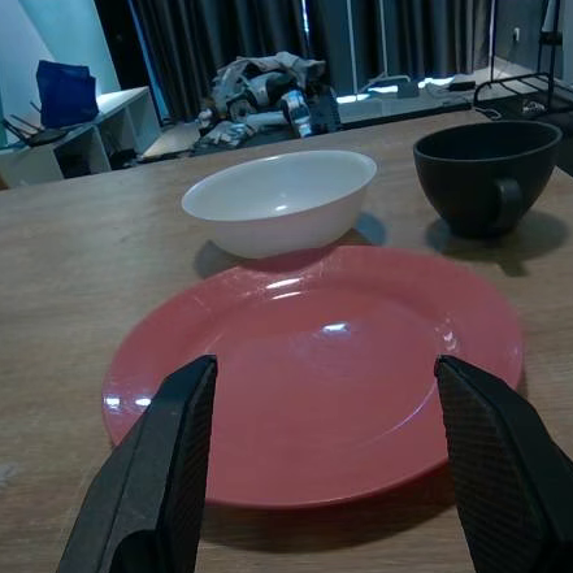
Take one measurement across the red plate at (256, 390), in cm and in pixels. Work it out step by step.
Actual size ≈ 20.3 cm
Opposite edges: (104, 420), (522, 340)
Size in pixels = √((522 − 104)² + (420 − 340)²) = 426 px
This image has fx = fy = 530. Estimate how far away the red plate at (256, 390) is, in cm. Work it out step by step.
Distance = focal length × actual size ÷ size in pixels = 530 × 20.3 ÷ 426 = 25.3 cm
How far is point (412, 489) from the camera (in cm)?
20.7
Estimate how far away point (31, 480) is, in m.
0.254
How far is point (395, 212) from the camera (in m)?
0.447
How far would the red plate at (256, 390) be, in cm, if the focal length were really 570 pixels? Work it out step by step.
Distance = focal length × actual size ÷ size in pixels = 570 × 20.3 ÷ 426 = 27.2 cm
